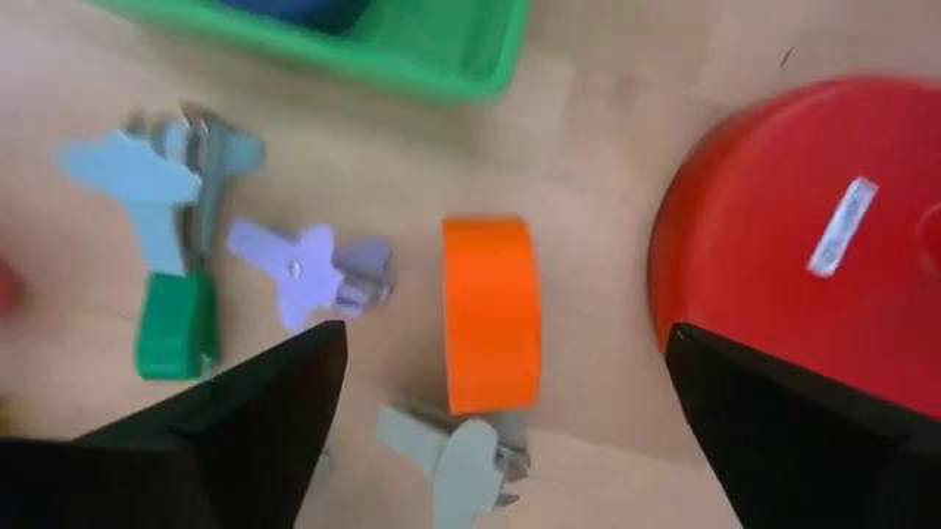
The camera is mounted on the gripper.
The orange tape roll seen at [491, 278] is approximately 2.5 centimeters in width.
The picture puts the small green basket seen at [433, 49] at a depth of 17.9 centimeters.
Taking its longest dimension, the orange tape roll seen at [491, 278] measures about 5.6 centimeters.
The range from the camera to the orange tape roll seen at [491, 278] is 12.6 centimeters.
